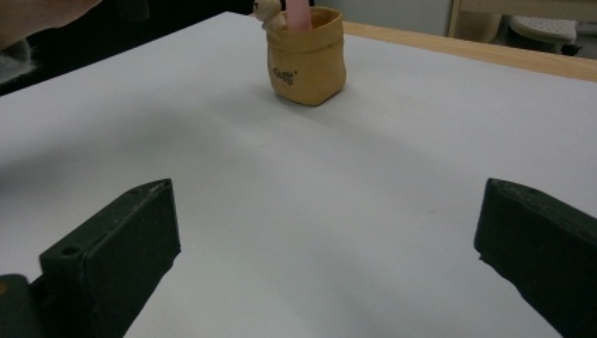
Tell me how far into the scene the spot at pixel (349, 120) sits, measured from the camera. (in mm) 290 mm
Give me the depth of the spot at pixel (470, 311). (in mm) 151 mm
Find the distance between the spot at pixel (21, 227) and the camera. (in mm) 246 mm
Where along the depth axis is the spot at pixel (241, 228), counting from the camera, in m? 0.212 m
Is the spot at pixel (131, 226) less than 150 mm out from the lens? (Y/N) Y
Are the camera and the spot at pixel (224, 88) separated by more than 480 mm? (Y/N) N
